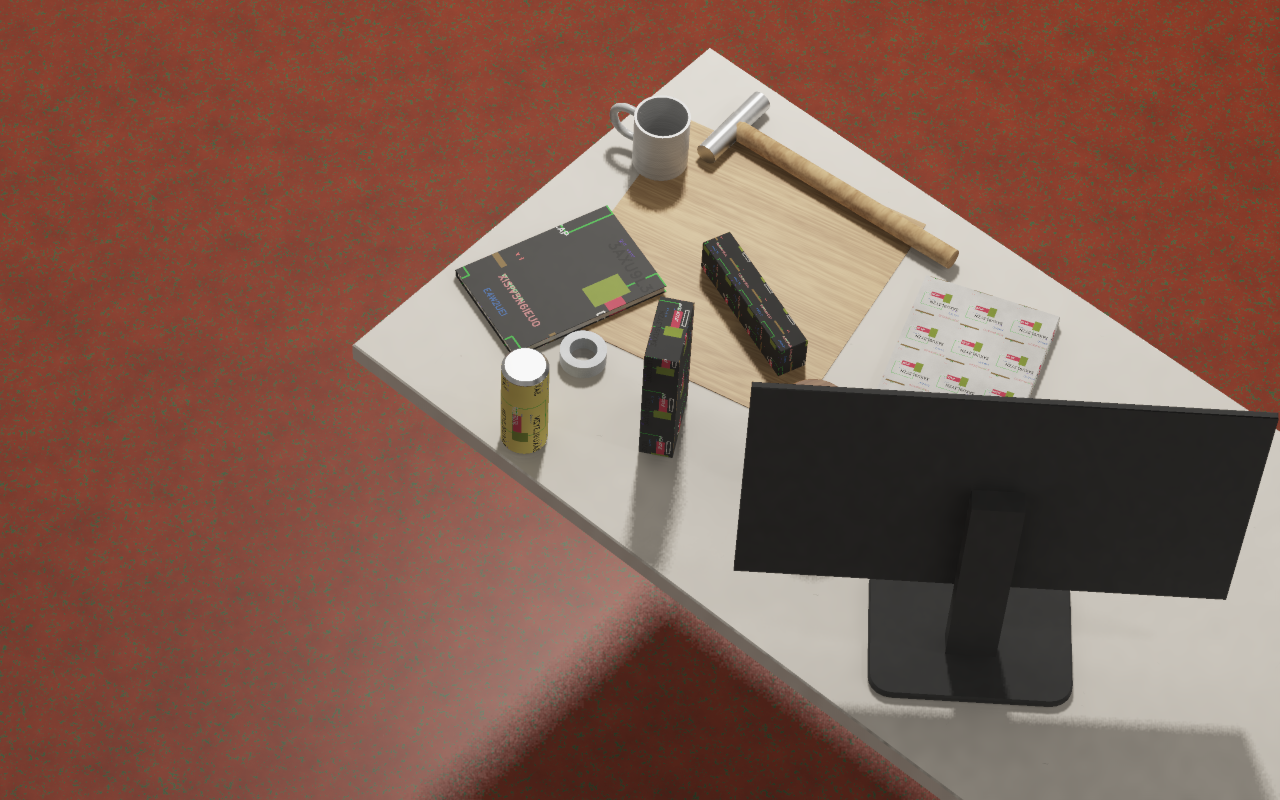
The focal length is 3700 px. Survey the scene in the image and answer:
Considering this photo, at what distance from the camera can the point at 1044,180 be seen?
17.470 feet

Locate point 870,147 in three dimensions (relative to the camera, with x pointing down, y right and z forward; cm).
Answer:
(-36.5, 33.4, 535.1)

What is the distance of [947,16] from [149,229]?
1233mm

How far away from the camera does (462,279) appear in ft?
13.973

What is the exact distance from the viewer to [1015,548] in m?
3.813

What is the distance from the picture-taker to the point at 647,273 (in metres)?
4.274

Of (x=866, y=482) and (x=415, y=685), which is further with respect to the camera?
(x=415, y=685)

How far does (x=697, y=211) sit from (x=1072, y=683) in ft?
2.500

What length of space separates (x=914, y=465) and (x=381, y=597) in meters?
1.280

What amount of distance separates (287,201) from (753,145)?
1.073 meters

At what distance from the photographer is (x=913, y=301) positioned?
4.279 meters

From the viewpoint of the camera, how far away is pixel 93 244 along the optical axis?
17.037ft

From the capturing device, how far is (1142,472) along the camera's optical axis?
147.28 inches

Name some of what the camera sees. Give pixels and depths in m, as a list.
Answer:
- monitor [992,520]: 3.775 m
- book [560,280]: 4.263 m

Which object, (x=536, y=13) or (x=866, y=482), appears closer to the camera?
(x=866, y=482)

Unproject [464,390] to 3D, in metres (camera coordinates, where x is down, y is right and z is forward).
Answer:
(-0.011, -0.198, 4.179)

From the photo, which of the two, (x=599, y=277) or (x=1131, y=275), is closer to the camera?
(x=599, y=277)

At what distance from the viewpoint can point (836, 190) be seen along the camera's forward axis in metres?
4.344
